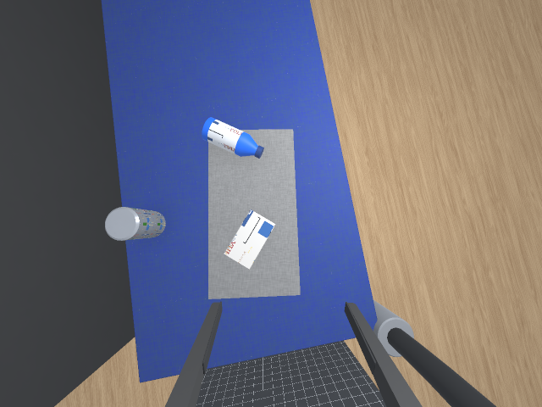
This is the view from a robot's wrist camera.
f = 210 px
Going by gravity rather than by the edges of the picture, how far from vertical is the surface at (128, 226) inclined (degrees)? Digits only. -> 90
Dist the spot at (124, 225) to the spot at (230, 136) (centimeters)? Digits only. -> 29
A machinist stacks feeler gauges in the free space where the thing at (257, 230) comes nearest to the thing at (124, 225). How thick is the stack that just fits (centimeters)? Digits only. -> 19
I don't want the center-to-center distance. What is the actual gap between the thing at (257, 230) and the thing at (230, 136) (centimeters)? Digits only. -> 14
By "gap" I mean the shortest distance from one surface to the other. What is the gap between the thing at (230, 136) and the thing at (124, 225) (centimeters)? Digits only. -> 21
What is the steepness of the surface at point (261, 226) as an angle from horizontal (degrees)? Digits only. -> 0
